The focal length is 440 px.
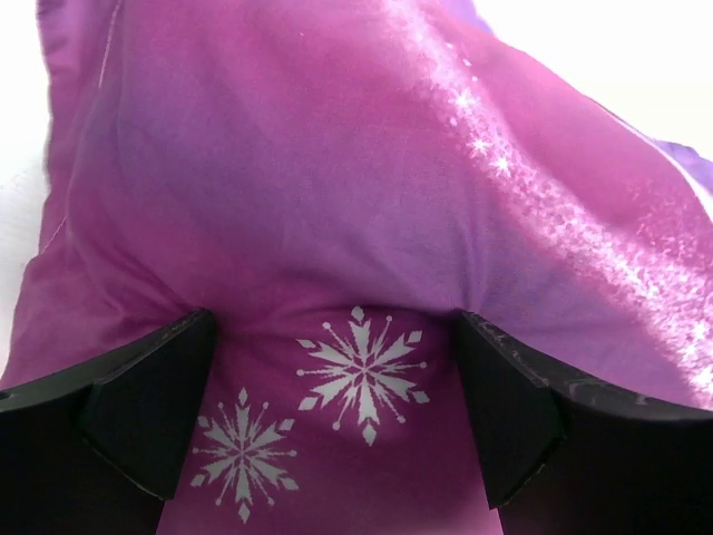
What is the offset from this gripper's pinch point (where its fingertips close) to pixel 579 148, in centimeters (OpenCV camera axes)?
(9.0, -6.1, 0.8)

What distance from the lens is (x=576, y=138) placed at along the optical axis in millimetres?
159

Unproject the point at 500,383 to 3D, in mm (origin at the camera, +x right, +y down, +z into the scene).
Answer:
(36, 27, 104)

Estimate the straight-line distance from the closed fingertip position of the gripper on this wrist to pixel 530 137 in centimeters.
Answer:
9.5

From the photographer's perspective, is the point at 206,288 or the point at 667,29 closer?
the point at 206,288

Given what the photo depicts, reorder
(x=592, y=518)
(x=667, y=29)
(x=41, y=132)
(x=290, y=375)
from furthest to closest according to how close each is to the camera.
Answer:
1. (x=667, y=29)
2. (x=41, y=132)
3. (x=290, y=375)
4. (x=592, y=518)

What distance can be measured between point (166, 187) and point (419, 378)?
0.102m

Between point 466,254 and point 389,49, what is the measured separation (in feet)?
0.239

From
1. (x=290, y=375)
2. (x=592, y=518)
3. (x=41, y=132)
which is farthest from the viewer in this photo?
(x=41, y=132)

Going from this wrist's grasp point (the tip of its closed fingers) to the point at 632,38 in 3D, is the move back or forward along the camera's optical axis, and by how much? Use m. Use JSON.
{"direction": "forward", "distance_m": 0.158}

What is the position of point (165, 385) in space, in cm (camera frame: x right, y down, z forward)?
(-4.8, 3.0, 11.3)

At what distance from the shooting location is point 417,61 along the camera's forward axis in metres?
0.145

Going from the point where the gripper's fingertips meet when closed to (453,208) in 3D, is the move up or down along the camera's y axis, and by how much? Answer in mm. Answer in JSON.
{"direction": "up", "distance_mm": 37}

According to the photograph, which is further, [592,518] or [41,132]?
[41,132]

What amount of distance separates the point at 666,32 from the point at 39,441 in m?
0.426

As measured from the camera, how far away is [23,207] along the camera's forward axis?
20.8 centimetres

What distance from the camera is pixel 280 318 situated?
0.140 m

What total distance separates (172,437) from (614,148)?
0.178 meters

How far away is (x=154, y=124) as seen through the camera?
140mm

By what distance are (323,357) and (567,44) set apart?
0.923ft

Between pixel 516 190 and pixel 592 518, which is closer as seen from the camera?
pixel 592 518

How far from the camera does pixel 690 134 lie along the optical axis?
34.9 centimetres

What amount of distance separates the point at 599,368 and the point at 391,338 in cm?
7.4

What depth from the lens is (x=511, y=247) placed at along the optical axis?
5.62 inches

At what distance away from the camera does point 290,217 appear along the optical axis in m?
0.137

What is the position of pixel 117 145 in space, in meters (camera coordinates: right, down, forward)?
(-0.076, -0.042, 0.143)

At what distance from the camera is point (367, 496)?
13.5cm
